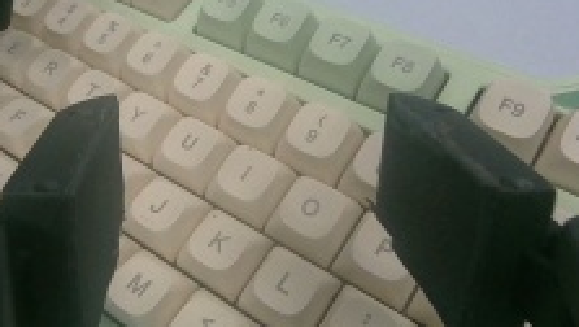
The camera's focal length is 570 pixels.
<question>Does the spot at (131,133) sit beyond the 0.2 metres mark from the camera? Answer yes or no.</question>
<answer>no</answer>
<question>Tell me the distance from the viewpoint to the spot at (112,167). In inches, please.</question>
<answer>3.4</answer>
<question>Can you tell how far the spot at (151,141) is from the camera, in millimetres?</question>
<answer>152</answer>
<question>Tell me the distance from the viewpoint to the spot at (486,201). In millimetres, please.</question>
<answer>74</answer>
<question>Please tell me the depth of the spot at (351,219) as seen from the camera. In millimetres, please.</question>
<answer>137</answer>
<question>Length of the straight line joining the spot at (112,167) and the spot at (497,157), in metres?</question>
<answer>0.056</answer>
